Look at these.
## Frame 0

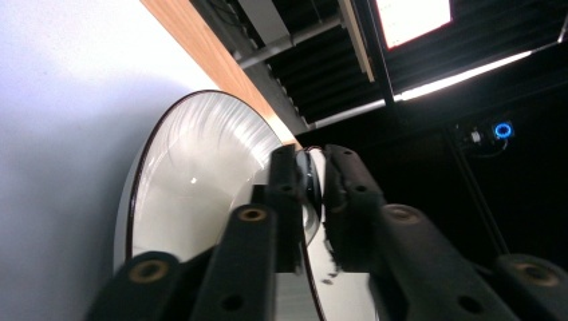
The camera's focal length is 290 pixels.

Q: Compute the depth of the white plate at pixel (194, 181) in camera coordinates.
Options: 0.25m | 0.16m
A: 0.16m
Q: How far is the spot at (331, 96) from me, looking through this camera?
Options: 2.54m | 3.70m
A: 2.54m
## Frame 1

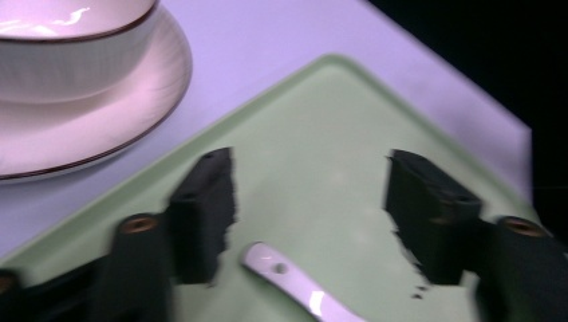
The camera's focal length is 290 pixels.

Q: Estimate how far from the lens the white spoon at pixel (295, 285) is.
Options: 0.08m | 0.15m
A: 0.15m
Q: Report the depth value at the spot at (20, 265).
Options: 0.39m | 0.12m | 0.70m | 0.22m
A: 0.12m
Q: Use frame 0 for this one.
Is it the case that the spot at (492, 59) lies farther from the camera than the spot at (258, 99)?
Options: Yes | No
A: Yes
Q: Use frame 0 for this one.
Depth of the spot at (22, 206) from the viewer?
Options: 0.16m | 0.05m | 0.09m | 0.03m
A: 0.09m
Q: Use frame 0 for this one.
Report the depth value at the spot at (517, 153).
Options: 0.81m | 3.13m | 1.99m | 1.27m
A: 1.27m
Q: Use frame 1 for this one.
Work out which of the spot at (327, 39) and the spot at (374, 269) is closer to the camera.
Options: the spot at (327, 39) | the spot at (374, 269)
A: the spot at (374, 269)
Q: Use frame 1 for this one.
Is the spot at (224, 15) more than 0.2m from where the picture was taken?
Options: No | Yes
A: Yes
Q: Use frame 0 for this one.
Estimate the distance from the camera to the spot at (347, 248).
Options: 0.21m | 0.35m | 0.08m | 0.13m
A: 0.08m
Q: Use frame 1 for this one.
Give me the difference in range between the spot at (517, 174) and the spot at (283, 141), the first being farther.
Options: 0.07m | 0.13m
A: 0.13m
